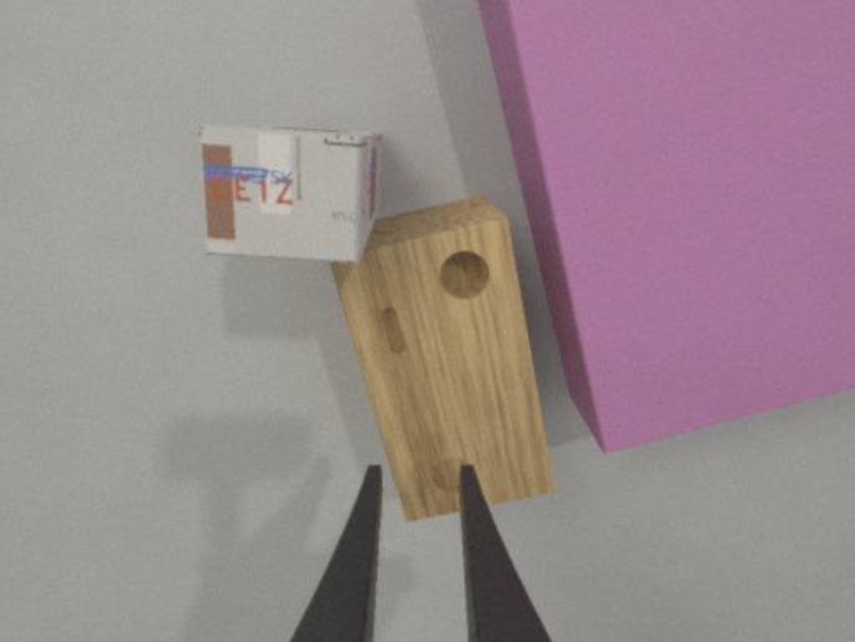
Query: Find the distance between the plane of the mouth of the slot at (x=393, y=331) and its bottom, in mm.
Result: 3 mm
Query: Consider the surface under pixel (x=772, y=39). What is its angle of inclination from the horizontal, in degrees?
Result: 0 deg
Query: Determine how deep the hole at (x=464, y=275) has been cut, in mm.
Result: 13 mm
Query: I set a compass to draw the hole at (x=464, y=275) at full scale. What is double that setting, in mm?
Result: 15 mm
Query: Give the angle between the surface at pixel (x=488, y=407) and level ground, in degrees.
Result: 0 deg
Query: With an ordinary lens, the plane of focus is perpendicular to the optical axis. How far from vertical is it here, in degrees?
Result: 70 deg
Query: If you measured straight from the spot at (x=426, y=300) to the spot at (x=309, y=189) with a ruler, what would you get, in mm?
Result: 60 mm
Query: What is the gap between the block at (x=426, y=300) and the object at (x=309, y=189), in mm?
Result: 5 mm
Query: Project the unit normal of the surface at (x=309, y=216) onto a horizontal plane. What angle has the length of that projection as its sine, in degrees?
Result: 0 deg
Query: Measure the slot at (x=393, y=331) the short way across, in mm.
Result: 5 mm
